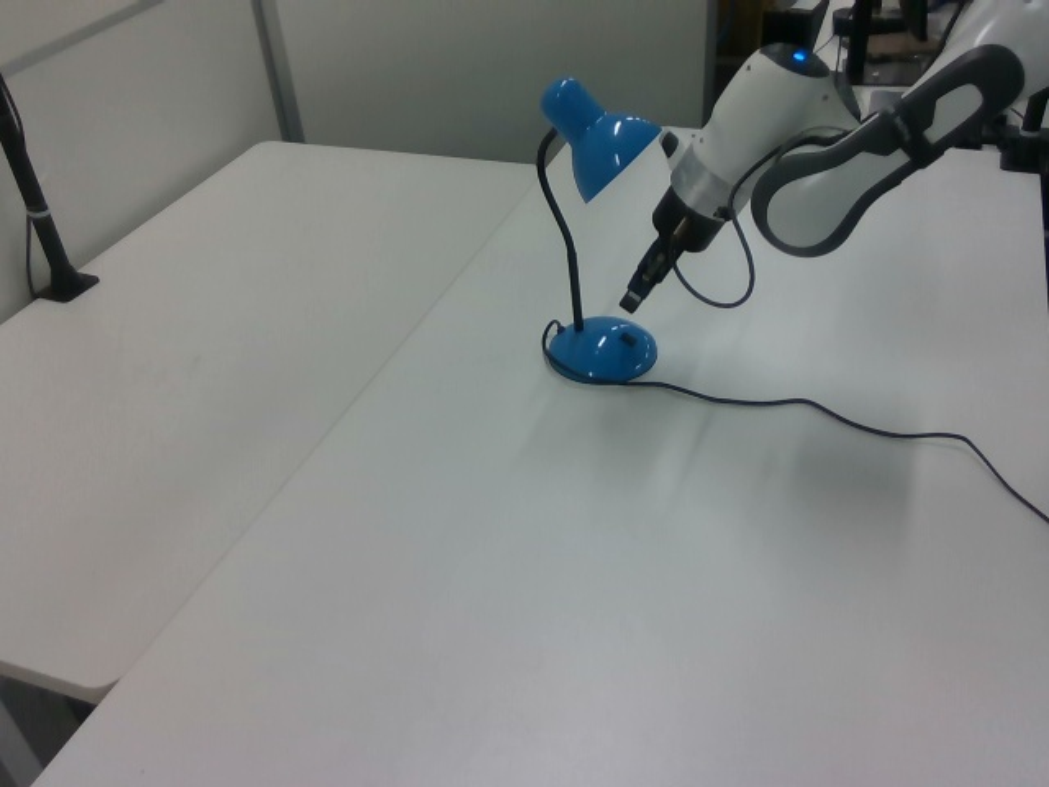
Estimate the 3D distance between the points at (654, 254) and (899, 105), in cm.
32.3
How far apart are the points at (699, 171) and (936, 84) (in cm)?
25.8
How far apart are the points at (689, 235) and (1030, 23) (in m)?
0.38
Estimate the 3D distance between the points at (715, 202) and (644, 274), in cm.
11.6
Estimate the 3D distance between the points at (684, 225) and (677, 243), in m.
0.02
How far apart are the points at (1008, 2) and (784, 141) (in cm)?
23.5
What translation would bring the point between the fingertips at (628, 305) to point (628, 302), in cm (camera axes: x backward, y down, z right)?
1.7, -0.2, -0.2
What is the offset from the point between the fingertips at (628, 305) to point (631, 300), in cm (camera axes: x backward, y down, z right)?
2.3, -0.4, 0.2
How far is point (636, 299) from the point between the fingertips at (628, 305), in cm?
2.8
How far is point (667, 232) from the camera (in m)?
1.11
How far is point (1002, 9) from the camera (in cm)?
84.4
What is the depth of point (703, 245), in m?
1.12
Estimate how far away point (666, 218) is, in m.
1.11
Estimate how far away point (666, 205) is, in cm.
110.5
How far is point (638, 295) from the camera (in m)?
1.20
